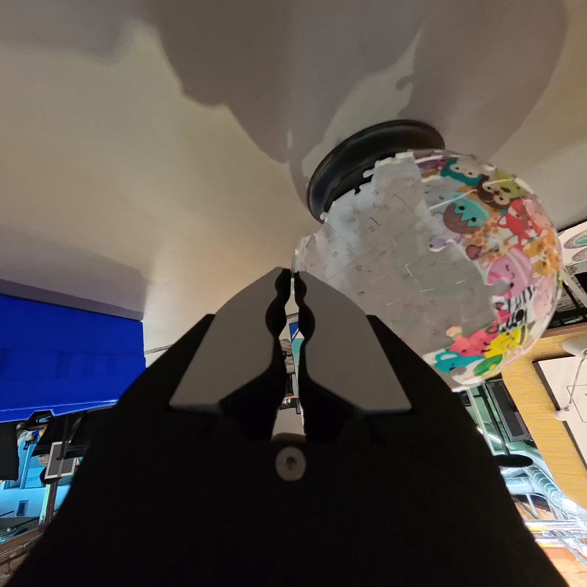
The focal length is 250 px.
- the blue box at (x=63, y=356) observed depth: 25.1 centimeters
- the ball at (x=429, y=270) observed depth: 9.2 centimeters
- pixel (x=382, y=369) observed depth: 7.3 centimeters
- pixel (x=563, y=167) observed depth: 18.3 centimeters
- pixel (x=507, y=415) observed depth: 140.9 centimeters
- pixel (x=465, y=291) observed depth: 8.7 centimeters
